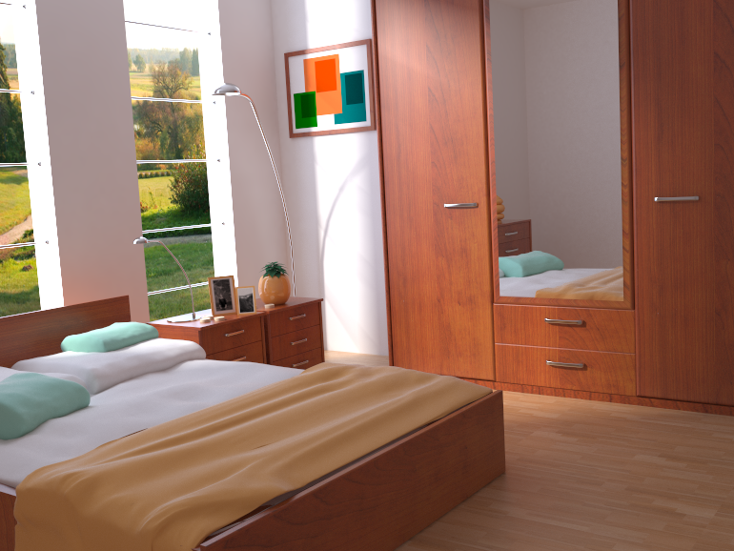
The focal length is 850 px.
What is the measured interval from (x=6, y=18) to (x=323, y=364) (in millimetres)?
4060

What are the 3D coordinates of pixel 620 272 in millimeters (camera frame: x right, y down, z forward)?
(1105, -15, 3693)

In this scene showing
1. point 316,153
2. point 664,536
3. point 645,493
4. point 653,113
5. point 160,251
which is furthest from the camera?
point 160,251

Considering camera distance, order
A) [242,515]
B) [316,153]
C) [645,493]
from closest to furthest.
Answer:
[242,515] → [645,493] → [316,153]

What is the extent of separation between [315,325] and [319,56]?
165 centimetres

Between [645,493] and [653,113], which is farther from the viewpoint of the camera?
[653,113]

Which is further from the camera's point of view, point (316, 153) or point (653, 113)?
point (316, 153)

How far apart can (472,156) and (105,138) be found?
183 centimetres

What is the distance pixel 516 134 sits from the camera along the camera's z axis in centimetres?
390

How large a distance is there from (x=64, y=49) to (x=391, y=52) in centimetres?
158

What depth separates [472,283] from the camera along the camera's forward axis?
4128 millimetres

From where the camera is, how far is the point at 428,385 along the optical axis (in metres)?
2.93

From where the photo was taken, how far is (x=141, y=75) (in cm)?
650

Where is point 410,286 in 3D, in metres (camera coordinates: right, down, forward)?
(0.22, 0.06, 4.34)

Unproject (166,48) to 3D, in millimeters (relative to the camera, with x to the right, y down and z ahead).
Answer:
(-1567, -1775, 6592)

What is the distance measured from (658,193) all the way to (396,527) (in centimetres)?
194

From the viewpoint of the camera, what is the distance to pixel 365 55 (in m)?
4.86

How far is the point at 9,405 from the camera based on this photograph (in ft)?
8.69

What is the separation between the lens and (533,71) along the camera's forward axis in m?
3.81

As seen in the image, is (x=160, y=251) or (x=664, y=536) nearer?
(x=664, y=536)

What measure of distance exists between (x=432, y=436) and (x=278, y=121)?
318 centimetres

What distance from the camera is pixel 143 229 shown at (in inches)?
259

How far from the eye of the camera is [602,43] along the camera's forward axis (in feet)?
11.8
